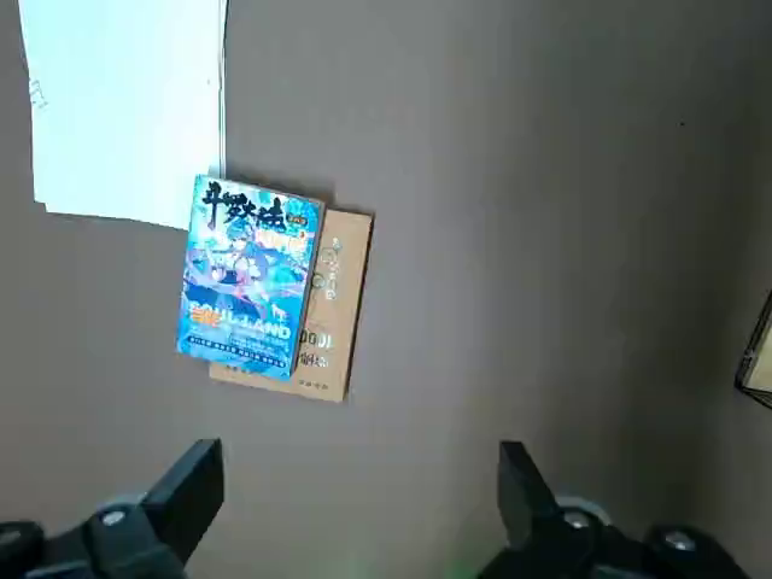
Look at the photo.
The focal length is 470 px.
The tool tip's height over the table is 40 centimetres.
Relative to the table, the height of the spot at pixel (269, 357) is 3 centimetres.
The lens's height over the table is 54 centimetres.
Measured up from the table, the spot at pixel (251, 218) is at 4 centimetres.
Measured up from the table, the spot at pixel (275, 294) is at 4 centimetres.
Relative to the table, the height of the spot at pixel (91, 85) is 0 centimetres.
